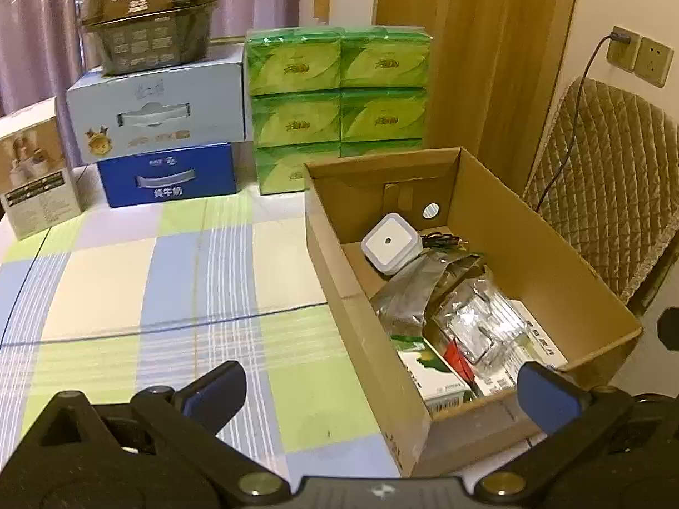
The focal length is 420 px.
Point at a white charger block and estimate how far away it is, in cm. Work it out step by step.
Pixel: (393, 241)
Edge pixels: (372, 264), (411, 226)
Size in the image = √((411 - 372)² + (264 - 226)²) = 54 px
Real size ≈ 6.6 cm
Distance = focal length · real size / size in the image = 420 · 6.6 / 54 = 51.3 cm
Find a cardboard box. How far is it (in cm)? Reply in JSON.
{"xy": [171, 108], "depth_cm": 50.7}
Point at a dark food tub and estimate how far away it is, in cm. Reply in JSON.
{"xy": [149, 5], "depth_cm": 40.1}
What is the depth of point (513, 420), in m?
0.294
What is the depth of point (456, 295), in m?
0.403
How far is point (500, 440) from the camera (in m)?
0.315
